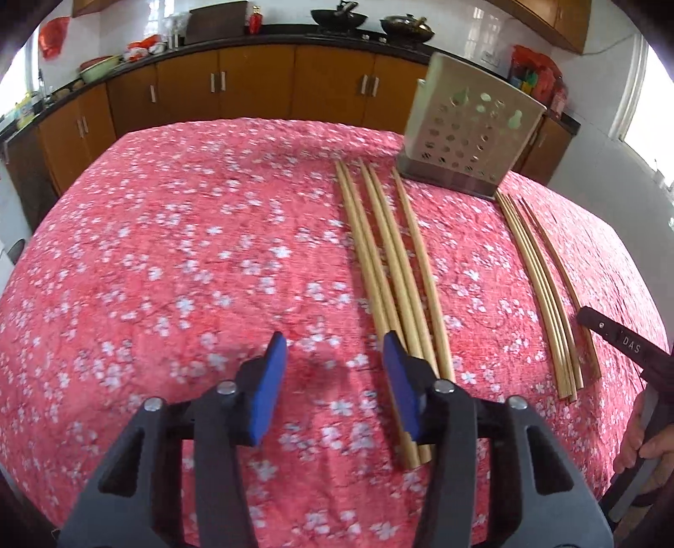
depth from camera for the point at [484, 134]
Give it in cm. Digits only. 20.0
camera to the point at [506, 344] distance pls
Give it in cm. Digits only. 14.7
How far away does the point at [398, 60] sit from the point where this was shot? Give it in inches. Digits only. 34.7
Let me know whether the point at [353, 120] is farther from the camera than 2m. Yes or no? No.
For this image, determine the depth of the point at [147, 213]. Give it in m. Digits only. 0.174
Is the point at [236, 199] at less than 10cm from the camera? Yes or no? No.
